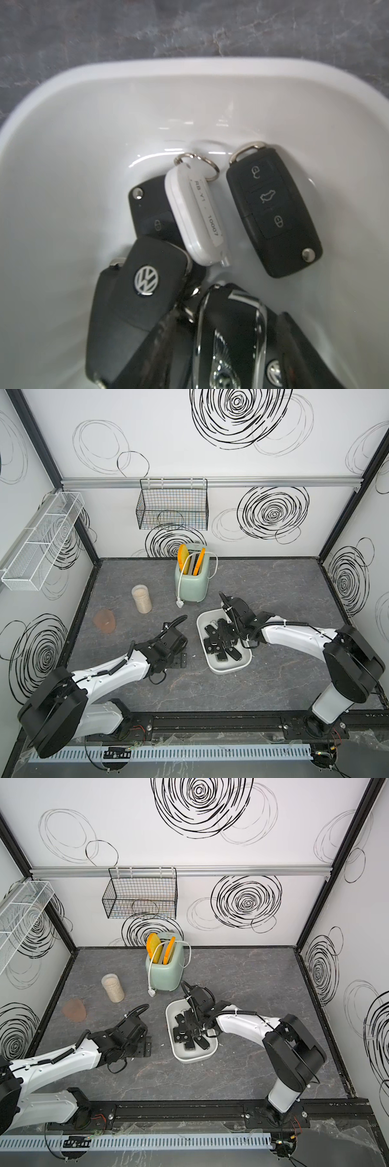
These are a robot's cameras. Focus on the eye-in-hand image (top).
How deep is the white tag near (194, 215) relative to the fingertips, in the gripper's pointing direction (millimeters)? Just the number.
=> 31
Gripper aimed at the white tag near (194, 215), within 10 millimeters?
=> nope
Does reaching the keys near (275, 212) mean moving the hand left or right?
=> right
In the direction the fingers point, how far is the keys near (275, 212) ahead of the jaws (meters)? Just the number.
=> 0.036
